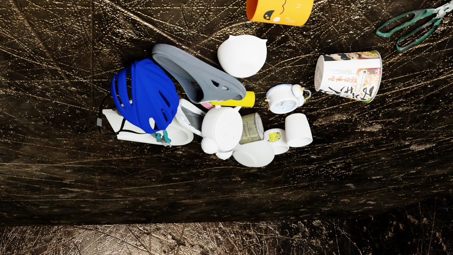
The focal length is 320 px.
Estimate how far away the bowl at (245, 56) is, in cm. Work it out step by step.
Edge pixels: (217, 54), (266, 54)
True size parallel to the image plane ≈ 11.3 cm
Size in the image = 266 − 217 = 49 px
Distance = focal length × true size / size in the image = 320 × 11.3 / 49 = 73.8 cm
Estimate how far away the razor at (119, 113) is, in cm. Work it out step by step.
Edge pixels: (113, 110), (165, 115)
True size parallel to the image plane ≈ 14.6 cm
Size in the image = √((165 − 113)² + (115 − 110)²) = 52 px
Distance = focal length × true size / size in the image = 320 × 14.6 / 52 = 89.8 cm
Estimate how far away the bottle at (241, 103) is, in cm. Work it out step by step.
Edge pixels: (209, 102), (254, 102)
True size parallel to the image plane ≈ 12.5 cm
Size in the image = 254 − 209 = 45 px
Distance = focal length × true size / size in the image = 320 × 12.5 / 45 = 88.9 cm
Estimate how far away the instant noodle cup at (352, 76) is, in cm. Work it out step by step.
Edge pixels: (314, 75), (381, 75)
True size parallel to the image plane ≈ 16.0 cm
Size in the image = 381 − 314 = 67 px
Distance = focal length × true size / size in the image = 320 × 16.0 / 67 = 76.4 cm
